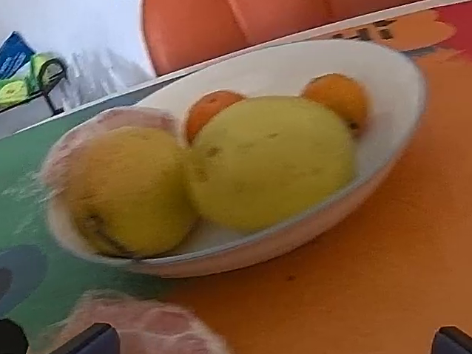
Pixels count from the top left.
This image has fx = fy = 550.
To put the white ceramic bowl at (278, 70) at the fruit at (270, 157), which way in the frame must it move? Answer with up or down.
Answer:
down
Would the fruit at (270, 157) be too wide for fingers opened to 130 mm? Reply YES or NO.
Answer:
NO
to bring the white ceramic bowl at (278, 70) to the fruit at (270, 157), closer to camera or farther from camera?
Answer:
closer
